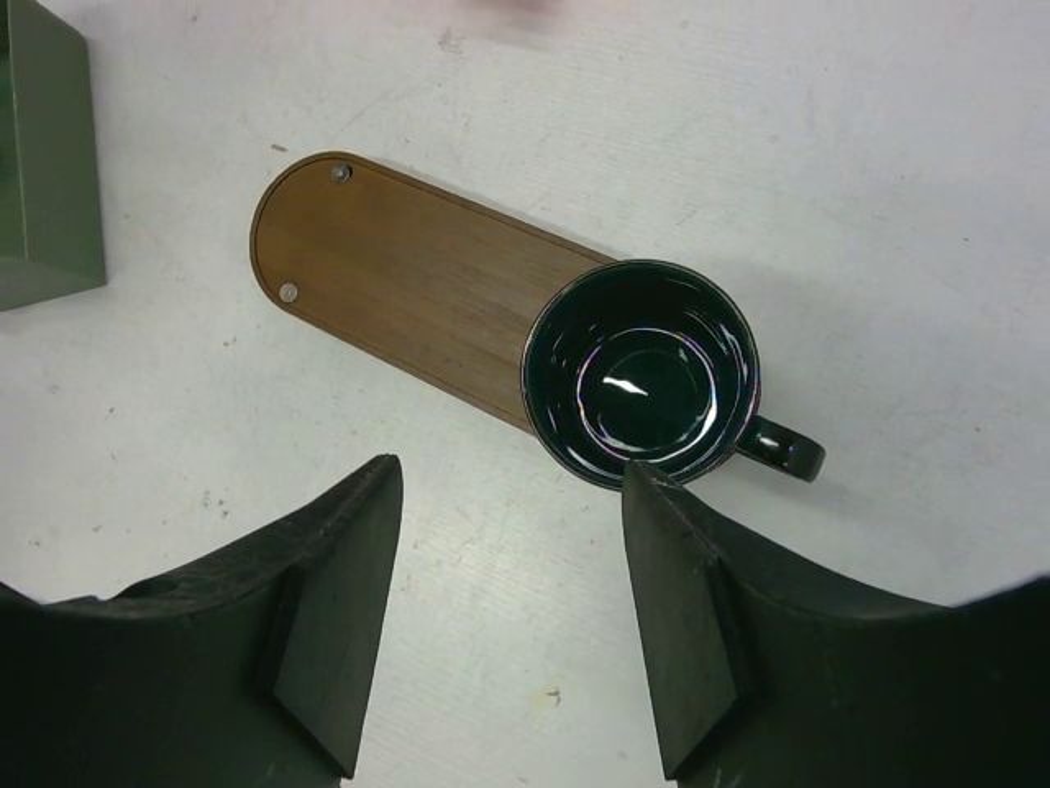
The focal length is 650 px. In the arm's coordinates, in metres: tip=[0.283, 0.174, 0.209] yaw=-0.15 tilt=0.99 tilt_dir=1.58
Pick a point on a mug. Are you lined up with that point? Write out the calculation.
Mug: at (640, 360)
Going straight down, the gripper lands at: (575, 468)
Gap right in the image ≈ 0.021 m
Gap up in the image ≈ 0.052 m
Image right, in the arm's axes = (cos(yaw), sin(yaw)) = (cos(-0.15), sin(-0.15)) = (0.989, -0.149)
Image up, in the arm's axes = (-sin(yaw), cos(yaw)) = (0.149, 0.989)
Move = gap right × image right + gap up × image up = 0.021 × (0.989, -0.149) + 0.052 × (0.149, 0.989) = (0.029, 0.048) m
Target = tip + move = (0.283, 0.174) + (0.029, 0.048) = (0.312, 0.222) m
Length of the move = √(0.029² + 0.048²) = 0.056 m
Lined up (within 0.02 m)? 0.056 ≥ 0.02, so no
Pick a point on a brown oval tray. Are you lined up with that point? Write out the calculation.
Brown oval tray: at (435, 283)
Going straight down, the gripper lands at: (575, 468)
Gap right in the image ≈ -0.090 m
Gap up in the image ≈ 0.100 m
Image right, in the arm's axes = (cos(yaw), sin(yaw)) = (cos(-0.15), sin(-0.15)) = (0.989, -0.149)
Image up, in the arm's axes = (-sin(yaw), cos(yaw)) = (0.149, 0.989)
Move = gap right × image right + gap up × image up = -0.090 × (0.989, -0.149) + 0.100 × (0.149, 0.989) = (-0.074, 0.112) m
Target = tip + move = (0.283, 0.174) + (-0.074, 0.112) = (0.209, 0.286) m
Length of the move = √((-0.074)² + 0.112²) = 0.134 m
Lined up (within 0.02 m)? 0.134 ≥ 0.02, so no
